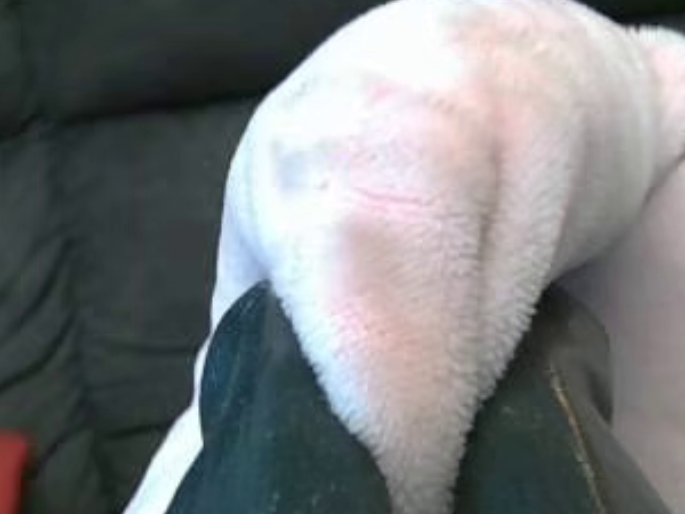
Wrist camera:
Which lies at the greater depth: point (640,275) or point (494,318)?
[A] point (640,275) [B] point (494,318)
[A] point (640,275)

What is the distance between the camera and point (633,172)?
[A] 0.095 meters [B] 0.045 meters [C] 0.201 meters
[A] 0.095 meters

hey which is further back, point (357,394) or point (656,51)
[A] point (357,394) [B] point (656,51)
[B] point (656,51)

